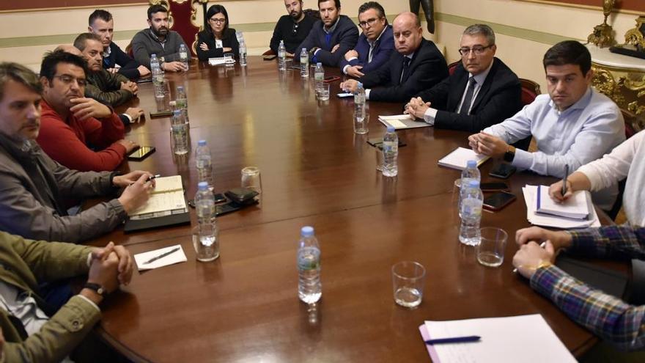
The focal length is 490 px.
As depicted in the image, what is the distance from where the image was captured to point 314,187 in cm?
197

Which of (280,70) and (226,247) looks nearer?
(226,247)

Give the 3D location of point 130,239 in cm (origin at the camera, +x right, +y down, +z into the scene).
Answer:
(-63, 19, 161)

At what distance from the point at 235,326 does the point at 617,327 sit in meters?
0.90

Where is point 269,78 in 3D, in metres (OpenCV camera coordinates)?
(-0.43, -0.83, 3.96)

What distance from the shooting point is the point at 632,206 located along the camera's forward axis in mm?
1869

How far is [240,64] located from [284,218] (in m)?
3.23

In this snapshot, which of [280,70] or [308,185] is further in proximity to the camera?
[280,70]

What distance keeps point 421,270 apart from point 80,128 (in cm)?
190

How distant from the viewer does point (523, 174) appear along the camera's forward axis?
2041 mm

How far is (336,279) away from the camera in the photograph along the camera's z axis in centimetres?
137

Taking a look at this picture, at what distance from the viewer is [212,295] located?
4.33ft

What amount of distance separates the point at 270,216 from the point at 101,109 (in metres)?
1.20

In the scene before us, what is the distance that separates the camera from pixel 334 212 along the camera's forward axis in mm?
1755

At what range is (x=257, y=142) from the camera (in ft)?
8.16

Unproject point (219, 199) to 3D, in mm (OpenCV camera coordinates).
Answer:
(-389, 66, 1856)

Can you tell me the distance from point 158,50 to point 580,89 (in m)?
3.78

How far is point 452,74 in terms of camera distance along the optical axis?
3023mm

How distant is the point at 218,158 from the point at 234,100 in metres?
1.12

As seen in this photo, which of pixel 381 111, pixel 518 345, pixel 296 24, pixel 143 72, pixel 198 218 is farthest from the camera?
pixel 296 24

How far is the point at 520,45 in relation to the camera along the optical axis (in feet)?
17.2

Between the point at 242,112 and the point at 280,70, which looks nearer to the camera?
the point at 242,112

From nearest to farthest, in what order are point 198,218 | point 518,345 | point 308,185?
point 518,345 < point 198,218 < point 308,185
